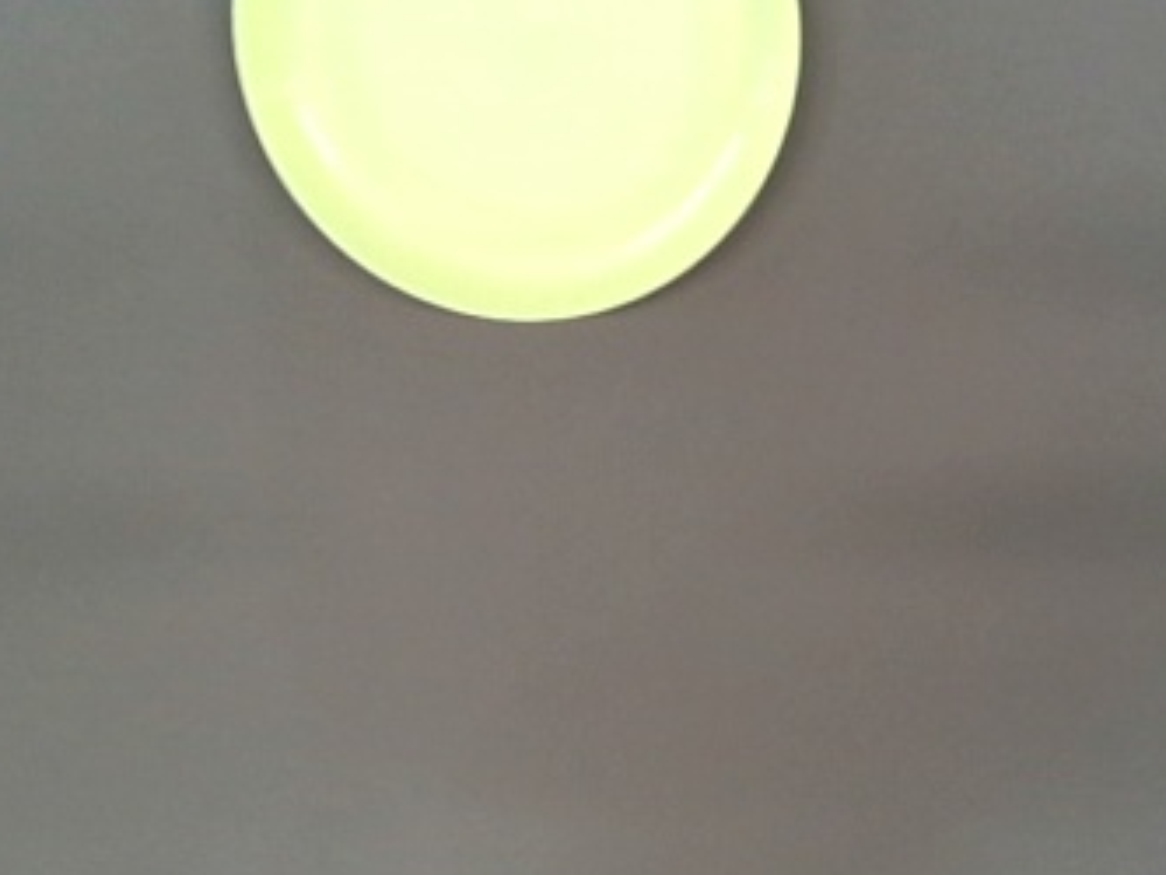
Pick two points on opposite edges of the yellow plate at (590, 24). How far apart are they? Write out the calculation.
True span ≈ 18.4 cm
Endpoints: (236, 24), (796, 24)
Span in pixels = 796 - 236 = 560 px
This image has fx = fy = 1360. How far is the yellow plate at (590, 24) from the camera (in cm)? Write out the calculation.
Distance from the camera = focal length · true span / span in pixels = 1360 · 18.4 / 560 = 44.7 cm
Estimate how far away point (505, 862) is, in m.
0.592
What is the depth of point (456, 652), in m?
0.551
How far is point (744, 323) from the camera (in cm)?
49.8
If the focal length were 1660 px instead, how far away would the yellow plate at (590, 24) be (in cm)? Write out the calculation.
Distance from the camera = focal length · true span / span in pixels = 1660 · 18.4 / 560 = 54.5 cm
